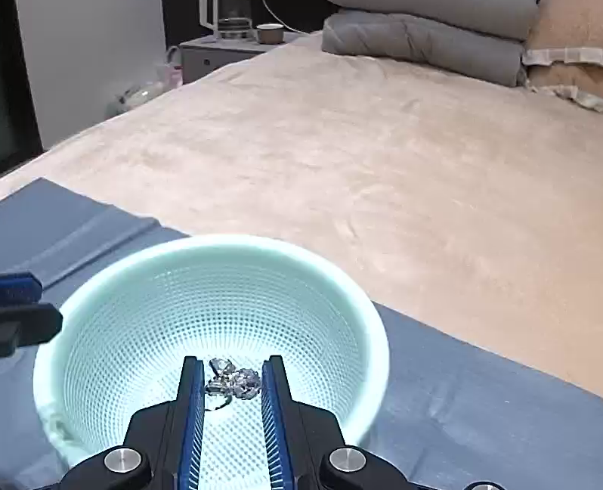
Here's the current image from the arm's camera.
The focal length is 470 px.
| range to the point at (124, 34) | 1.836 meters |
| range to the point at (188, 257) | 0.332 meters |
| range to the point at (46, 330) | 0.157 meters |
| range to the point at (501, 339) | 0.366 meters |
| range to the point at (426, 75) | 1.104 meters |
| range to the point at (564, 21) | 1.034 meters |
